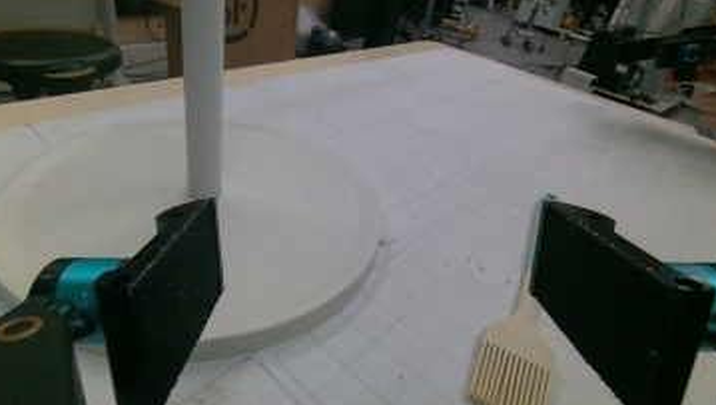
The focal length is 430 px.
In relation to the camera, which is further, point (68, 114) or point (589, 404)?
point (68, 114)

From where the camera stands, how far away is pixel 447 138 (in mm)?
405

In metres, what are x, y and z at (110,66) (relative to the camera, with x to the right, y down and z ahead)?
(-0.588, -0.323, 0.996)

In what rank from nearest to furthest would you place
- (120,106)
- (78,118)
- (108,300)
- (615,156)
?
(108,300), (78,118), (120,106), (615,156)

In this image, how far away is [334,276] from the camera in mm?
209

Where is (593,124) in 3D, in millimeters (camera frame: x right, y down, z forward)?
(271, -90, 512)

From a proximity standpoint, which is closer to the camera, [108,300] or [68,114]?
[108,300]

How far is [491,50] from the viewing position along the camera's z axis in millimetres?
3755

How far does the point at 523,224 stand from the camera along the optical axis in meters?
0.302

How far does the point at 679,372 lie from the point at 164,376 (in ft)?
0.269

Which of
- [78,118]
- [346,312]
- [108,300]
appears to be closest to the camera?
[108,300]

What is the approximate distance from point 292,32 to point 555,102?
5.525 ft

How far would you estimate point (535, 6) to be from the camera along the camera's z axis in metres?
5.068

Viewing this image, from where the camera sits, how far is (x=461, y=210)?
0.993 ft

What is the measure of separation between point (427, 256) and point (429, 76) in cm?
36.6

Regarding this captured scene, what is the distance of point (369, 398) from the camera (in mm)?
171

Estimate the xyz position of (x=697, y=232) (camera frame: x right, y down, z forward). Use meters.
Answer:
(0.256, 0.023, 0.339)

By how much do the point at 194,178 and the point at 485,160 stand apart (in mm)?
247

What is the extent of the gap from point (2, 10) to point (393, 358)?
194.5 centimetres

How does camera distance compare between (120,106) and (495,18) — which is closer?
(120,106)

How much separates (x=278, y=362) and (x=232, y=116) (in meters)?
0.242

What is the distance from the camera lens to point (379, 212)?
262 mm

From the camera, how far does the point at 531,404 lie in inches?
7.12
